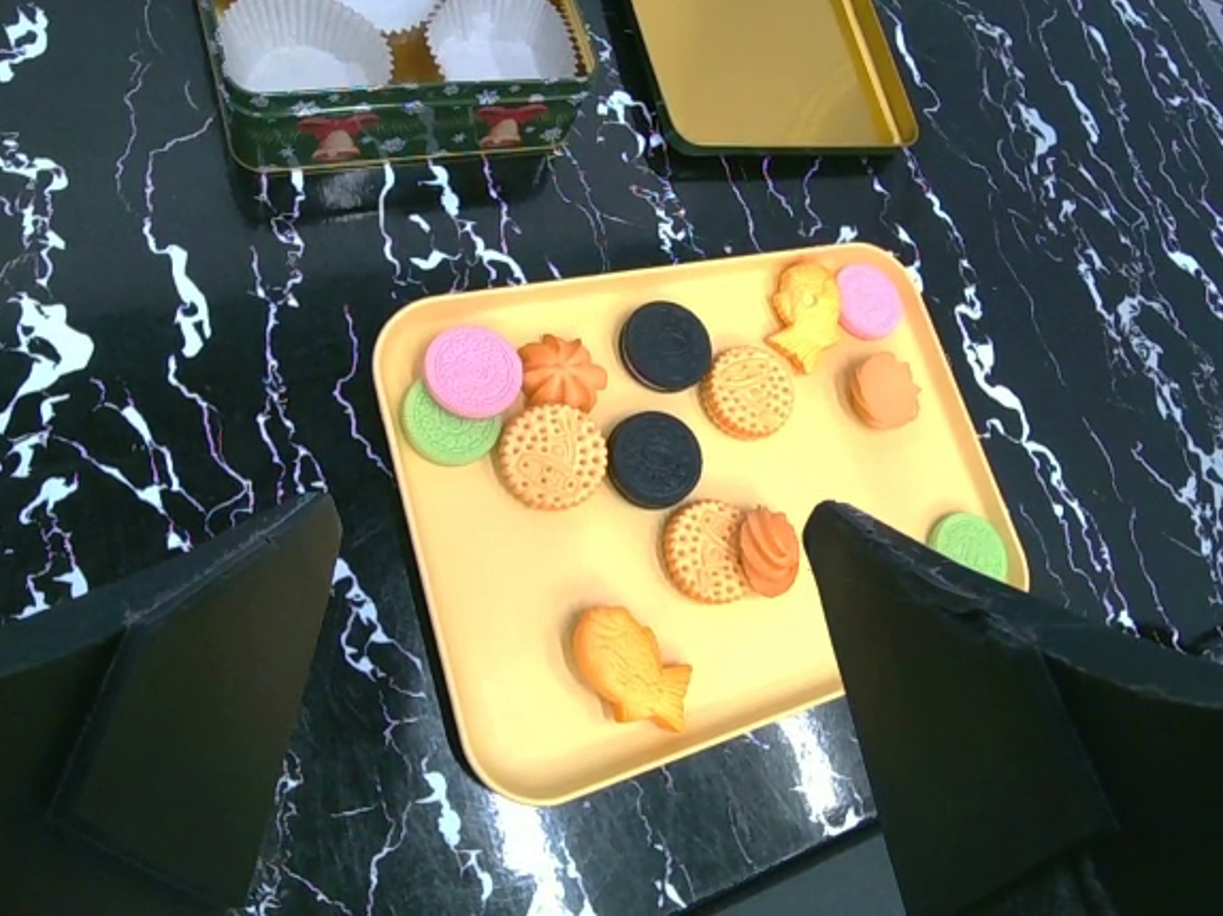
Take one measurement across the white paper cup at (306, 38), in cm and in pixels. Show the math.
Actual size ≈ 7.0 cm
Edges: (221, 43), (378, 34)
Size in pixels = sqrt((378 - 221)^2 + (43 - 34)^2) = 157 px
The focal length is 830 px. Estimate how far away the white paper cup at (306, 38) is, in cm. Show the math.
Depth = focal length * actual size / size in pixels = 830 * 7.0 / 157 = 37.0 cm
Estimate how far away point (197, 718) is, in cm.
9.4
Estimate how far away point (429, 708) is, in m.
0.34
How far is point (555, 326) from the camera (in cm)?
40.3
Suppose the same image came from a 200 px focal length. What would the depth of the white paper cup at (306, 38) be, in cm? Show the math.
Depth = focal length * actual size / size in pixels = 200 * 7.0 / 157 = 8.9 cm
